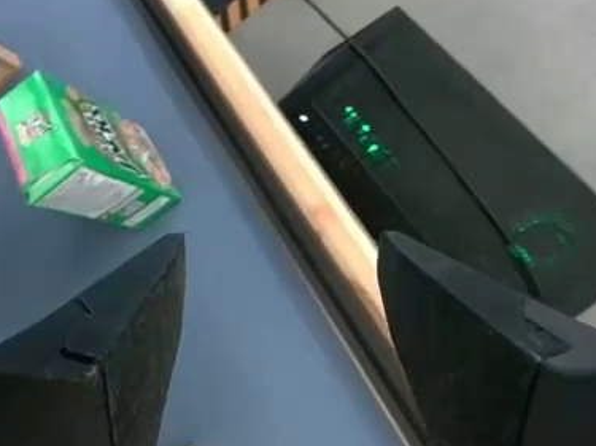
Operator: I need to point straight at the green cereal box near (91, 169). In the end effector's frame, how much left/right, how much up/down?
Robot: Left: 9.8 cm, then down: 4.4 cm
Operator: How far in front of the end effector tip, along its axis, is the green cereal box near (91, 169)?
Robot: 18.6 cm
